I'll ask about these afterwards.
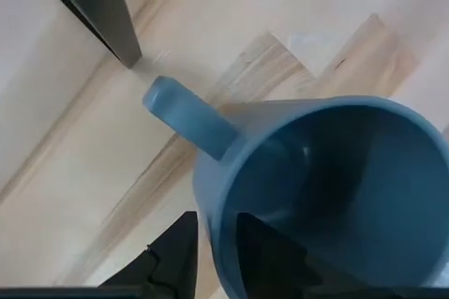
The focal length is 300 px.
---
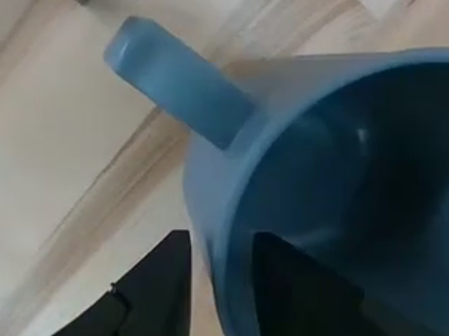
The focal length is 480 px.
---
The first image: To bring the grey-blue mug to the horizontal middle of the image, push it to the left.
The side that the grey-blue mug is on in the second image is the right.
